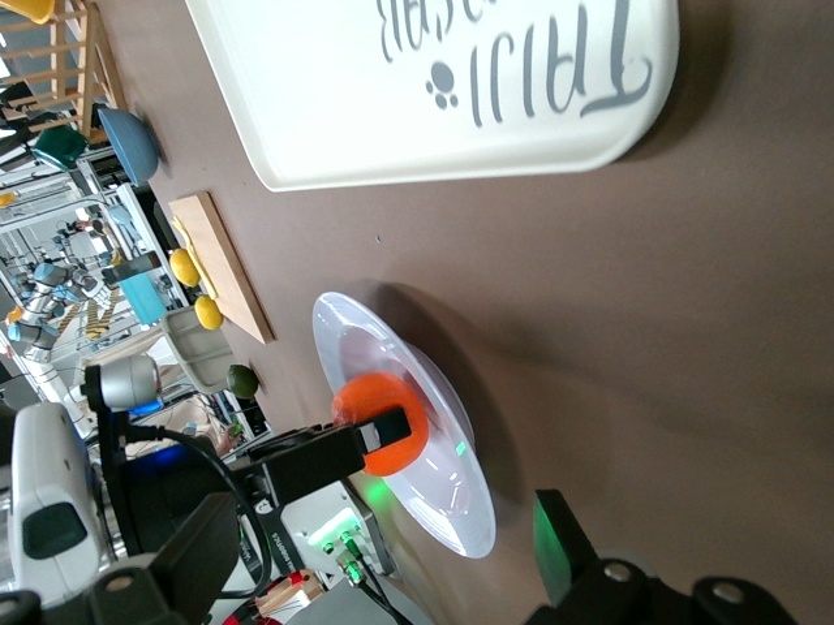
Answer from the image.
How far does the plate at (441,488) lie from the point of view of this shot, in inches? No need to be exact. Reply in plain English.
=> The plate at (441,488) sits about 15 inches away.
what's the side-to-side gap from the fingers to the plate at (441,488)
I need it in inches. No need to be exact. Reply in plain English.
=> 1 inch right to line up with the plate at (441,488).
